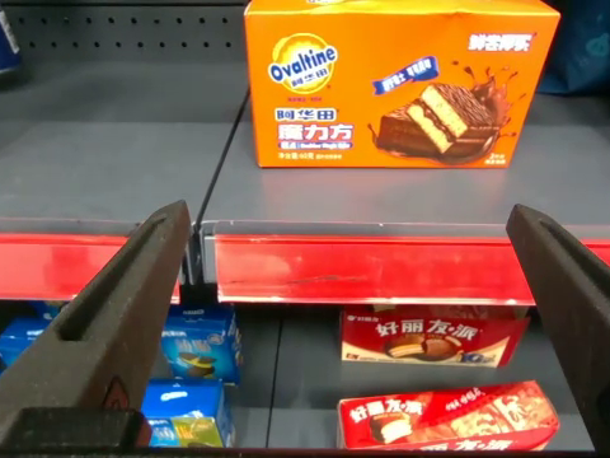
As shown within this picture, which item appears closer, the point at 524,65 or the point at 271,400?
the point at 524,65

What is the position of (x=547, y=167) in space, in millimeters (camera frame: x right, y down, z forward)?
(166, -42, 276)

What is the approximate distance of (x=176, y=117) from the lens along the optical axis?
1.168ft

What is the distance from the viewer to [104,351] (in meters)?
0.07

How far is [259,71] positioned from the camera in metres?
0.23

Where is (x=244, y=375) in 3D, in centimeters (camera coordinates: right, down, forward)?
(-8.3, 20.5, 58.4)

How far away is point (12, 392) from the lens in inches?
2.56

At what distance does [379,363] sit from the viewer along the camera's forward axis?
58.4cm

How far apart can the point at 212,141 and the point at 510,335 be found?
44.1 cm

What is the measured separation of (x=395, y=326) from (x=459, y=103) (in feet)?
1.15

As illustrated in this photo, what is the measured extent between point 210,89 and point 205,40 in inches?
3.60

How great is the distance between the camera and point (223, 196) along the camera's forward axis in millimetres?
265

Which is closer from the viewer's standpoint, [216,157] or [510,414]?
[216,157]

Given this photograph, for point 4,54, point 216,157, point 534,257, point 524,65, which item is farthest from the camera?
point 4,54

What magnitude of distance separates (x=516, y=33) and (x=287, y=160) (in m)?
0.15

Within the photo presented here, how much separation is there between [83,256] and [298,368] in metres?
0.40

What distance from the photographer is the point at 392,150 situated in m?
0.27

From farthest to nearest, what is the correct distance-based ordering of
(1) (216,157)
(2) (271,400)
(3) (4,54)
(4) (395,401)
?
1. (2) (271,400)
2. (4) (395,401)
3. (3) (4,54)
4. (1) (216,157)

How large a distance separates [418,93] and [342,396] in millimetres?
435

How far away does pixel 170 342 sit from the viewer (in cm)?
53.8

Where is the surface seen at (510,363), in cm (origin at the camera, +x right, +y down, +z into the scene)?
(29.0, 18.9, 57.0)

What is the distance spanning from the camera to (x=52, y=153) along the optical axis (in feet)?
1.06

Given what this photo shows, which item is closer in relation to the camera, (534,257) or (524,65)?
(534,257)
